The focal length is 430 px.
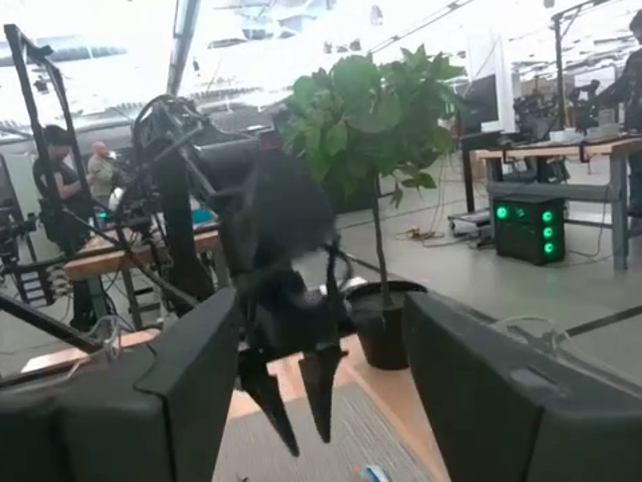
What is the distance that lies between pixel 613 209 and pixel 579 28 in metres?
1.62

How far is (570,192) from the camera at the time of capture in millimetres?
3367

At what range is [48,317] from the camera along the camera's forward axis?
0.68 m

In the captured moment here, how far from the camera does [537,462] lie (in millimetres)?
63

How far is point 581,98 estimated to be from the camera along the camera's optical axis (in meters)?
3.56

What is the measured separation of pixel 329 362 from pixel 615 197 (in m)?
3.38

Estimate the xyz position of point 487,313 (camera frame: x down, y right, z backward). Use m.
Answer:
(0.447, 1.013, -2.765)

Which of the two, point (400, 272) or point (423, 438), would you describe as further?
point (400, 272)

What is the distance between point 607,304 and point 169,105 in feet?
9.42

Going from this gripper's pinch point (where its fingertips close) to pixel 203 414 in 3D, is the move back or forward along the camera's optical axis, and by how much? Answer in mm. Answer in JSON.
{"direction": "back", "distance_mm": 38}

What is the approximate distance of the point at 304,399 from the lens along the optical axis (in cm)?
57.8

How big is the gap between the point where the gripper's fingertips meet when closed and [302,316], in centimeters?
21.4

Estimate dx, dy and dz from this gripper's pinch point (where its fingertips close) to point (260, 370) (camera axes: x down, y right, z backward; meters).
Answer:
(0.086, -0.050, -0.238)

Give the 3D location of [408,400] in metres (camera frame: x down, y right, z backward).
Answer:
(0.197, 0.106, -0.547)

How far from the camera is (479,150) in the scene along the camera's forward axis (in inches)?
151.38

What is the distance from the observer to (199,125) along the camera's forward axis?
48.3cm

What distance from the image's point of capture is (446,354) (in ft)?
0.28

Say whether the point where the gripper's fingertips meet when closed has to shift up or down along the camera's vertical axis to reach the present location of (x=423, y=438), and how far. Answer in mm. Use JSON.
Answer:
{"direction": "down", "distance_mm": 194}

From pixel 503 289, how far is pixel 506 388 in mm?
3276

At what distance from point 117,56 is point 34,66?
7.493 feet

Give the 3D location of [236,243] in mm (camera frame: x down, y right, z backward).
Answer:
(2, -69, -347)

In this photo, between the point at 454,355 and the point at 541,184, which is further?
the point at 541,184

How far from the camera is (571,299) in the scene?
2.81 m

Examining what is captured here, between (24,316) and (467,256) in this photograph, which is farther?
(467,256)

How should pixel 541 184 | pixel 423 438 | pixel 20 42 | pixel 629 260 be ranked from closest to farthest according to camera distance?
pixel 423 438 < pixel 20 42 < pixel 629 260 < pixel 541 184

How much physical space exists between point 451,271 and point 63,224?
2.82 meters

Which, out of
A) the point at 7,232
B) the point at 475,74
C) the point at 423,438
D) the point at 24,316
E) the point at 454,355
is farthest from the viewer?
the point at 475,74
